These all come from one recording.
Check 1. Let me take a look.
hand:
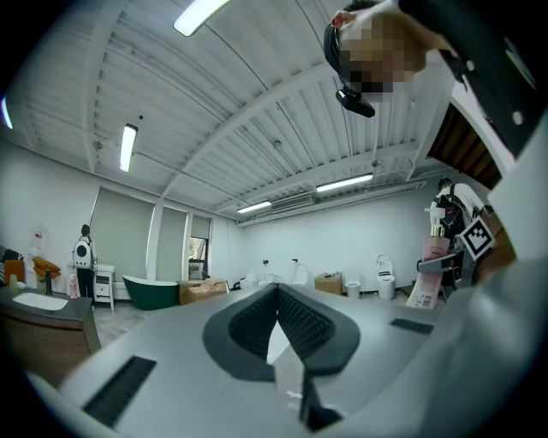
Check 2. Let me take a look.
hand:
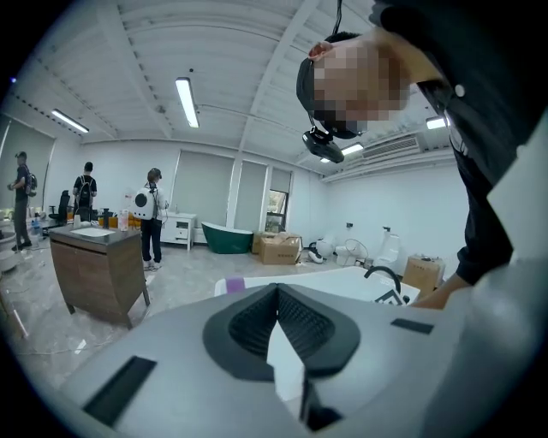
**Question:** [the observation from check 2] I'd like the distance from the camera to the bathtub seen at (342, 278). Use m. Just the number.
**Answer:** 1.02

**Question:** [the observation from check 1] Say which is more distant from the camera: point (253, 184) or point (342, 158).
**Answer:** point (253, 184)

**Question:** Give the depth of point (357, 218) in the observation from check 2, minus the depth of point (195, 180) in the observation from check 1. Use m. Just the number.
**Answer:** 0.79

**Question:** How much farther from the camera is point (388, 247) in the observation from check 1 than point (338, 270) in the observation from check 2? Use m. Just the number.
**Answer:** 1.54

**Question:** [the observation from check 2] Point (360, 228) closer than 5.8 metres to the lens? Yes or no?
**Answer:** Yes

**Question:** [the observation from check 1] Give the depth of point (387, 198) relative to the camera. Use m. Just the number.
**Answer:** 2.87

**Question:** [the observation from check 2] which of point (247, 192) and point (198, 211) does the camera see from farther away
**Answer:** point (247, 192)

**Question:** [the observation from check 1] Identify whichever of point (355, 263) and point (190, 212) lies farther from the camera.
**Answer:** point (190, 212)

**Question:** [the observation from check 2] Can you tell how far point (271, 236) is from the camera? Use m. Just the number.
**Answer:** 3.20

